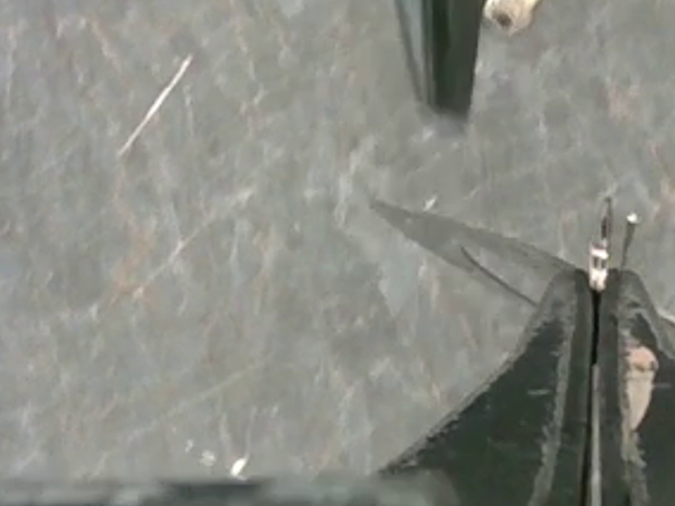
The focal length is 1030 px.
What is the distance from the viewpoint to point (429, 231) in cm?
53.1

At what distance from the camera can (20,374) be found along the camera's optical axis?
614mm

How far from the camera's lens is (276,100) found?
0.60 meters

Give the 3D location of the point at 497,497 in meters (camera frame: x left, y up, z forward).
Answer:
(-0.012, -0.018, 0.076)

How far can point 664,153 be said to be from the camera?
1.594 feet

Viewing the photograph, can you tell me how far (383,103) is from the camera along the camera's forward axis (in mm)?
566

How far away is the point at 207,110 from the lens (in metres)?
0.62

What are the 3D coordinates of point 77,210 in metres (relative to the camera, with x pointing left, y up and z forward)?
(0.140, 0.026, 0.634)

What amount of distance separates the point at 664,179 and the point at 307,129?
0.20m

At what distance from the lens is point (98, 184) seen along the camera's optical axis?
63.3cm

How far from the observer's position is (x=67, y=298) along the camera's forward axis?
2.023 feet

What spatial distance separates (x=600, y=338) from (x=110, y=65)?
57.9cm

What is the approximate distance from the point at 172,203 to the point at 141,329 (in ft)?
0.23

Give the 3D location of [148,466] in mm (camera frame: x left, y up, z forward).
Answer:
(88, -105, 561)

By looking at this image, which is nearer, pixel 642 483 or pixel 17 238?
pixel 642 483

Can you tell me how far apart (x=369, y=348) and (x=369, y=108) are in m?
0.13

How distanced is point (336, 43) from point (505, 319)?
0.639 feet

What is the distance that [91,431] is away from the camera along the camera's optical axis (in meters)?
0.58

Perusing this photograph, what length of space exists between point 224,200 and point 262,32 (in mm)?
104
